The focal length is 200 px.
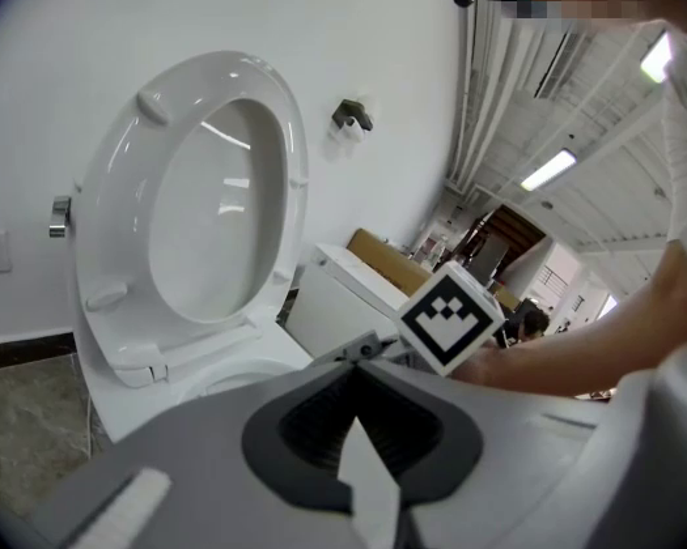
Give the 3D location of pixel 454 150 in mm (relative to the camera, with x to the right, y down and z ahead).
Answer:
(1857, -2081, 2702)

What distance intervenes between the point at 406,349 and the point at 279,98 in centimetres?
37.7

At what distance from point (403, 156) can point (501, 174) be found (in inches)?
111.62

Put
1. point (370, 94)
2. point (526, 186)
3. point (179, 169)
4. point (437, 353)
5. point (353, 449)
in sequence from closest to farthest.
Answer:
point (437, 353) < point (179, 169) < point (353, 449) < point (370, 94) < point (526, 186)

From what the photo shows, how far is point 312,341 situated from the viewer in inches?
39.41

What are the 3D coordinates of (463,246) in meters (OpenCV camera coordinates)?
(3.098, -0.721, 4.563)

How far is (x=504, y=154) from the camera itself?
7.456ft

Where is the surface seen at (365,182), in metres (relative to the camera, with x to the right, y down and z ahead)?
(0.146, -0.617, 1.235)

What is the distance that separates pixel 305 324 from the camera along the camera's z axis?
100.8cm

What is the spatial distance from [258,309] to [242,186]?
0.783ft

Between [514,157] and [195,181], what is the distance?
149.31 inches

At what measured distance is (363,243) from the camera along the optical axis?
156.8 cm

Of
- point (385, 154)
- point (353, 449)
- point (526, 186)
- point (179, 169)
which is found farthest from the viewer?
point (526, 186)

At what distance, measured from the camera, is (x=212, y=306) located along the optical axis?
0.31 m

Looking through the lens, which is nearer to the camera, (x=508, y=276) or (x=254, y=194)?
(x=254, y=194)

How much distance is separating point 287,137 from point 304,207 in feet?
0.46

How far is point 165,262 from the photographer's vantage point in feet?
0.72

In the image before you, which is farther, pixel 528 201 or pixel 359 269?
pixel 528 201

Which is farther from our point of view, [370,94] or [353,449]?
[370,94]

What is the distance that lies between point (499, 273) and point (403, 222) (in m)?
3.41

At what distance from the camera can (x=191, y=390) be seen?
23.5cm

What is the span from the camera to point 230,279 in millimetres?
334

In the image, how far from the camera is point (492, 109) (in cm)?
142.1
